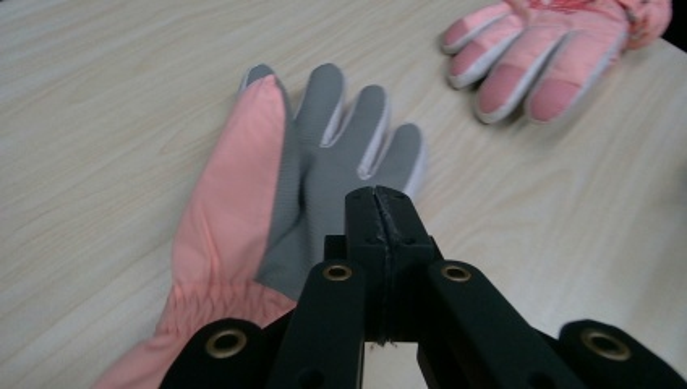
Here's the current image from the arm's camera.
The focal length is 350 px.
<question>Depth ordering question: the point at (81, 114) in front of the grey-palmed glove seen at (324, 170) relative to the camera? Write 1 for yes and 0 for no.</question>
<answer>0</answer>
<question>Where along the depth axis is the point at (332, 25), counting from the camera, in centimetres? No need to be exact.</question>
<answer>28 centimetres</answer>
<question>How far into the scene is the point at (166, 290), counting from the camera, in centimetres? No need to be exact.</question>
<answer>18 centimetres</answer>
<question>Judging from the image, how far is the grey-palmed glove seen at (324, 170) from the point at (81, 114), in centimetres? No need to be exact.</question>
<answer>16 centimetres</answer>
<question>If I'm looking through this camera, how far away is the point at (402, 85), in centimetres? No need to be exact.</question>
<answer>26 centimetres</answer>
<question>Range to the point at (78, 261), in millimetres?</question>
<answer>177 millimetres</answer>
